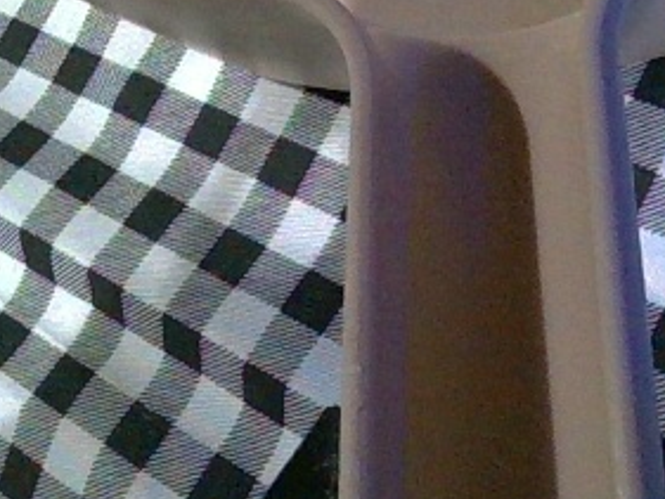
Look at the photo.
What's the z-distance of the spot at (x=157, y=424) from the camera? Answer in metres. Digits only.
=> 0.179
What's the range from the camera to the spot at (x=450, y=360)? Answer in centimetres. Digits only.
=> 9.4
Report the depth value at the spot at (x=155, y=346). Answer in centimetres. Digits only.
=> 18.5
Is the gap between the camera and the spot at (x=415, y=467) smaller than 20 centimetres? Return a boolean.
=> True
